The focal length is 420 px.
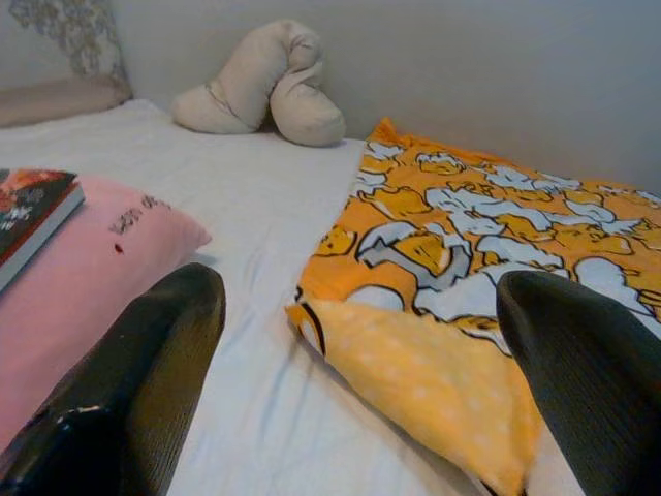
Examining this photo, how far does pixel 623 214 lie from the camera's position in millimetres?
914

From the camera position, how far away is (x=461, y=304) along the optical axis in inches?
19.76

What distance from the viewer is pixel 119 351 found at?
63 millimetres

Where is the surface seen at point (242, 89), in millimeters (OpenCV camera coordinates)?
(-219, -390, 1047)

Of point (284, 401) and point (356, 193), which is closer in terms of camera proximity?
point (284, 401)

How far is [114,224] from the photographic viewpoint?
36.9 cm

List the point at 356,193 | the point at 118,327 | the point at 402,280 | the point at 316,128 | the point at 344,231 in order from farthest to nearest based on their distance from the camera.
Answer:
1. the point at 316,128
2. the point at 356,193
3. the point at 344,231
4. the point at 402,280
5. the point at 118,327

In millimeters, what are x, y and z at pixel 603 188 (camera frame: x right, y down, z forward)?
(716, -148, 1090)

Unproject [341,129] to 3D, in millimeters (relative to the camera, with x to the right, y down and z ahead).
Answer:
(30, -301, 1093)

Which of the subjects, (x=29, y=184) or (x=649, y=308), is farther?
(x=649, y=308)

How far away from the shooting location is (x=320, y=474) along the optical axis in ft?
0.980

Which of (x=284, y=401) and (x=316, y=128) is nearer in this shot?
(x=284, y=401)

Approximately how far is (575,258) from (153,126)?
0.957 meters

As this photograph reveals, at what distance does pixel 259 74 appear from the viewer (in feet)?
3.407

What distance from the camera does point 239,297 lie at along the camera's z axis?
0.472 m

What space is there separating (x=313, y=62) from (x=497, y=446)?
100.0 cm

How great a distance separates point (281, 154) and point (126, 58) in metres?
0.661

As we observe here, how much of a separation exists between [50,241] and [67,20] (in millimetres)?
1045

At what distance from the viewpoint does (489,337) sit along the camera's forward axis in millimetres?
405

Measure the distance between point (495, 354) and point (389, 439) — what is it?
120mm

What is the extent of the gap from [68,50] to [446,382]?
1221 mm

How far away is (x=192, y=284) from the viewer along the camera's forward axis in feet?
0.289

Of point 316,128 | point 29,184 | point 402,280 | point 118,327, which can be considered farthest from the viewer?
point 316,128
